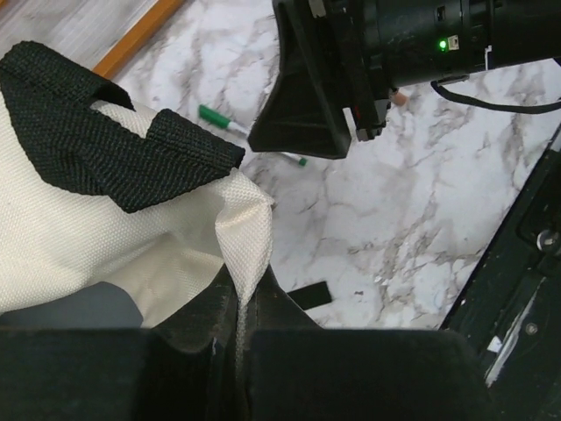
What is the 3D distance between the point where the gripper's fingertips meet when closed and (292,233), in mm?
284

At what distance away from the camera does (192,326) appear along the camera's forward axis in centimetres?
7.8

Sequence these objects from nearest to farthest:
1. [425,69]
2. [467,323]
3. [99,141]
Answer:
[99,141]
[425,69]
[467,323]

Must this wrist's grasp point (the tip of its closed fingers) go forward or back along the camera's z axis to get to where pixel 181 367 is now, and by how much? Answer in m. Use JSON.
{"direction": "back", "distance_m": 0.105}

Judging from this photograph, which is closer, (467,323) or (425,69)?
(425,69)

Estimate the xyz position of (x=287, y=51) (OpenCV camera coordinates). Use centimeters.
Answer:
(0.4, -8.7, 20.8)

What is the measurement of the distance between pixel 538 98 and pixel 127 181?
1.644 ft

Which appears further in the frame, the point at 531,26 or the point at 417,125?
the point at 417,125

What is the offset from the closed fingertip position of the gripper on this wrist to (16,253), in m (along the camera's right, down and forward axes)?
(-0.100, -0.003, 0.007)

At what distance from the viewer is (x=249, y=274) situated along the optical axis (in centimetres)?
11.3

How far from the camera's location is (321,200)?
0.437m

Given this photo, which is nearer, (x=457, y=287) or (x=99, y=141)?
(x=99, y=141)

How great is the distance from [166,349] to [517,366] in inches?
18.95

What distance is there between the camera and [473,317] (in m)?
0.420

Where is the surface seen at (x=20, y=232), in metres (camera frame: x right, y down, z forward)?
(-0.109, 0.009, 0.154)

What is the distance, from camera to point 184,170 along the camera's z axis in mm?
131

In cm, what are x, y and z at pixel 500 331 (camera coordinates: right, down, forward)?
(23.9, 13.1, 41.7)

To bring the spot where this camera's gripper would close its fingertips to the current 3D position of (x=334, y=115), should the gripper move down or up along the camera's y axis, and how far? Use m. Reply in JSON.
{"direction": "up", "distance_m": 0.077}

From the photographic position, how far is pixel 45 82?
13.5 cm

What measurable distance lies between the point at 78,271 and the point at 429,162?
0.395 m

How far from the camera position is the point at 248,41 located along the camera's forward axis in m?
0.466

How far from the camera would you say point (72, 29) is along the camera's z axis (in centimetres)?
46.5

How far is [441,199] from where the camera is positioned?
1.441ft

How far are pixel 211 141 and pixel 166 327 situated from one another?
7.6 centimetres

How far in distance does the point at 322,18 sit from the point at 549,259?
0.391 m

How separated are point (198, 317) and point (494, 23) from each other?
183 millimetres

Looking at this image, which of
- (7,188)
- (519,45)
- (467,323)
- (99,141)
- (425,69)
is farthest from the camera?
(467,323)
